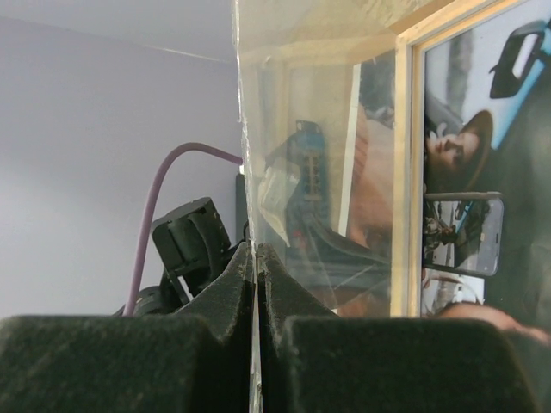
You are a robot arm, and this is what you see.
Input: depth from camera for pixel <434, 177>
Output: It's 14.1 inches away.
Input: How far back from the lens is pixel <399, 245>?
Output: That's 14.7 inches.
Input: Please report the distance between the lens and pixel <507, 97>.
Output: 11.6 inches, roughly.
Input: whether pixel <21, 53> is farther from the viewer than pixel <543, 255>
True or false?
Output: True.
Input: How far off is pixel <52, 95> from whoever took this picture?
Output: Somewhere near 27.0 inches.
Input: Report the point-to-point distance between pixel <507, 97> and pixel <69, 175>.
Output: That's roughly 27.1 inches.
Input: what depth is pixel <69, 175> at
Output: I'd estimate 27.0 inches.
